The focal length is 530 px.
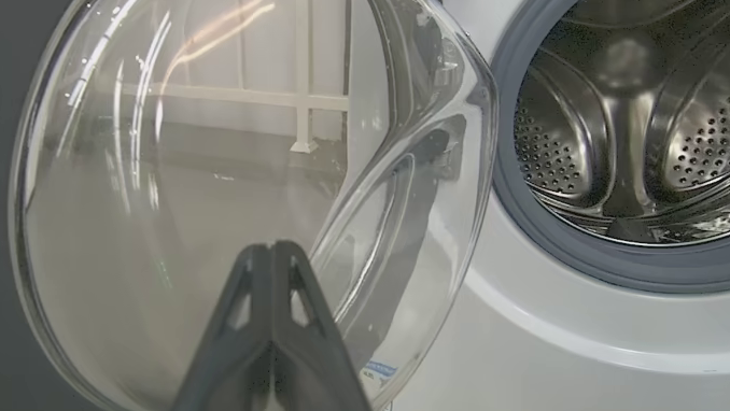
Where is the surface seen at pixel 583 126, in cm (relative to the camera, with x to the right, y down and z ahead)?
(30.2, -11.2, 78.5)

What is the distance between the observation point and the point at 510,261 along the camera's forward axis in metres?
0.547

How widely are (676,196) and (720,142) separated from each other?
3.55 inches

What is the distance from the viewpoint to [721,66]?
695 mm

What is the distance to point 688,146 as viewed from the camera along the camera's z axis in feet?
2.484

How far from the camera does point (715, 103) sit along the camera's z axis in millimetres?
720

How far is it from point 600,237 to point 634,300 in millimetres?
69

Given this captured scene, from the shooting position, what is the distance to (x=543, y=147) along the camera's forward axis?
782mm

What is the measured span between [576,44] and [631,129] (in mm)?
140

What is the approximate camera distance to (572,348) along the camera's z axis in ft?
1.830

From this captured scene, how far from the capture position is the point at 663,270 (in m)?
0.519

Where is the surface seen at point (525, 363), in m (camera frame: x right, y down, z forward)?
(0.160, 0.159, 0.577)

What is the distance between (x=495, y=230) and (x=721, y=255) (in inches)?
7.35

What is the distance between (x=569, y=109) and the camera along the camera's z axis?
0.775 metres

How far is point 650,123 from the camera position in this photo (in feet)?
2.498

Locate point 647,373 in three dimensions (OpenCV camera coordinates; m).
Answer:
(0.262, 0.157, 0.546)
